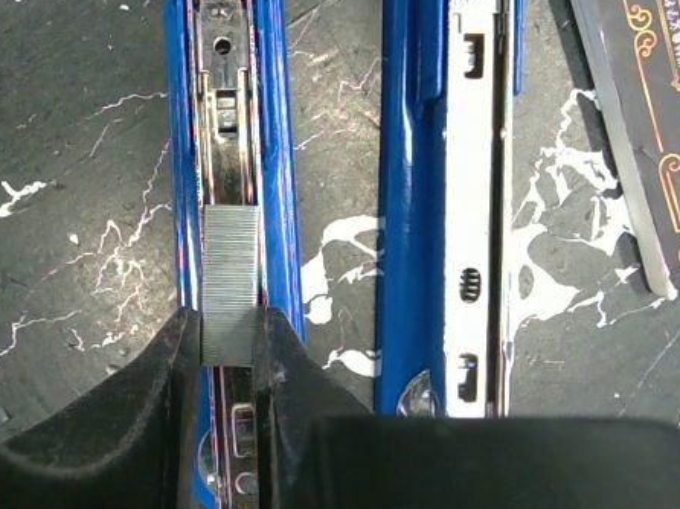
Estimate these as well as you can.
**Question:** how long the grey staple strip near (230,221) in real life
**Answer:** It's about 36mm long.

**Question:** What's the minimum gripper opening that fits around the grey staple strip near (230,221)?
**Answer:** About 12mm across.

**Question:** depth from camera for the grey staple strip near (230,221)
**Answer:** Roughly 149mm.

